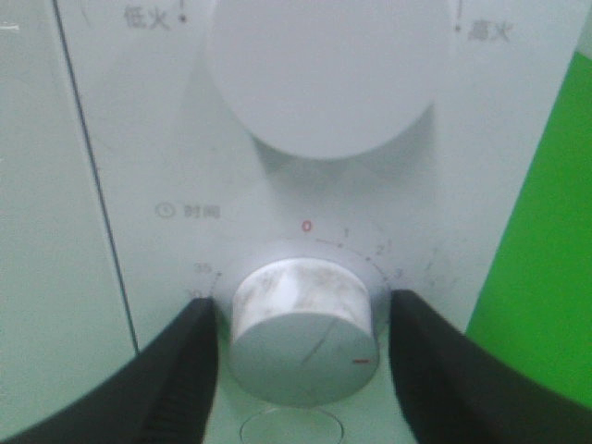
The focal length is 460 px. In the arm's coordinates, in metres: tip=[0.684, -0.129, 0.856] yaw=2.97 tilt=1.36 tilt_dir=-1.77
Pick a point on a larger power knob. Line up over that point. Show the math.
Larger power knob: pixel (324, 74)
Going straight down, the gripper lands at: (297, 324)
Offset right in the image ≈ -0.006 m (as if seen from straight overhead; perspective puts the point's pixel right of the landing spot)
Offset up in the image ≈ -0.014 m (as if seen from straight overhead; perspective puts the point's pixel above the landing spot)
Image right, in the arm's axes = (cos(yaw), sin(yaw)) = (cos(2.97), sin(2.97)) = (-0.985, 0.171)
Image up, in the arm's axes = (-sin(yaw), cos(yaw)) = (-0.171, -0.985)
Move = offset right · image right + offset up · image up = -0.006 · (-0.985, 0.171) + (-0.014) · (-0.171, -0.985) = (0.008, 0.013) m
New position = tip + move = (0.684, -0.129) + (0.008, 0.013) = (0.692, -0.116) m
Distance to move = √(0.008² + 0.013²) = 0.015 m
Lined up before the move (within 0.02 m)? 0.015 < 0.02, so yes
